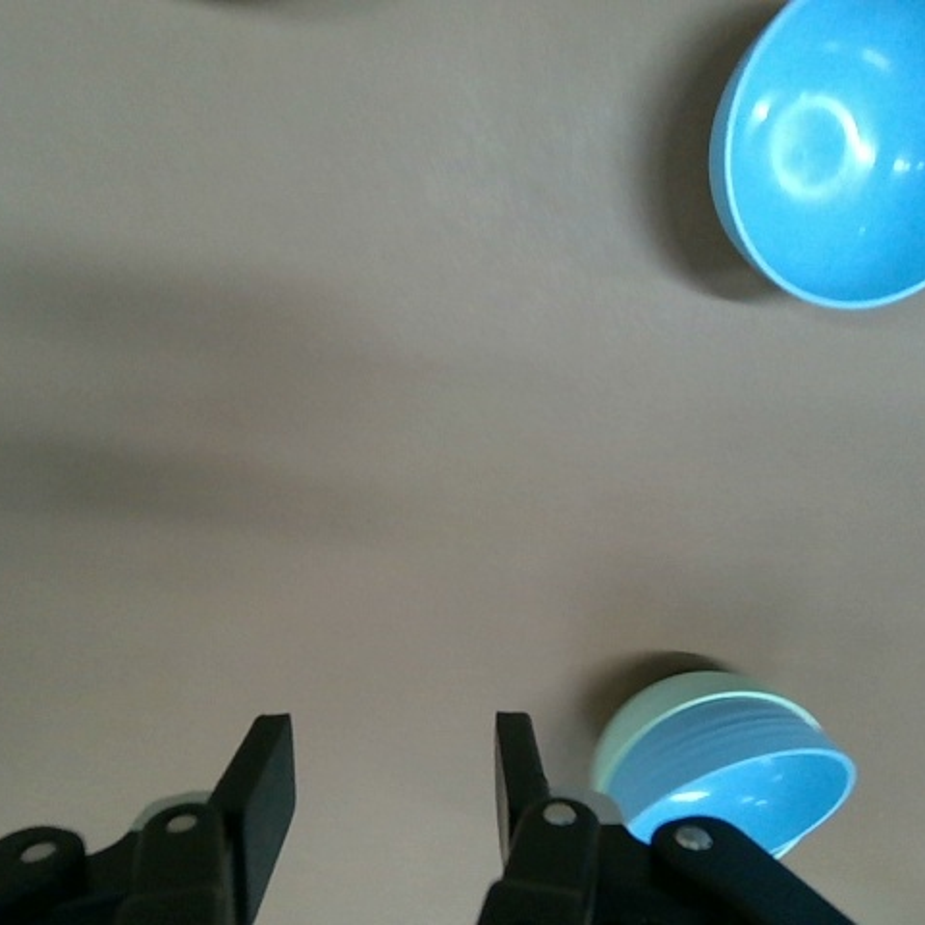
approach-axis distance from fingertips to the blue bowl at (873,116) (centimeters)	20
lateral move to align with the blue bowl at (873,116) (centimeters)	right 21
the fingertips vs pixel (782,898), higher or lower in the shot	higher
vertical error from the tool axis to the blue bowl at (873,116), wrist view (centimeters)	up 21
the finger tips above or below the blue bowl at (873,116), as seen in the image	below
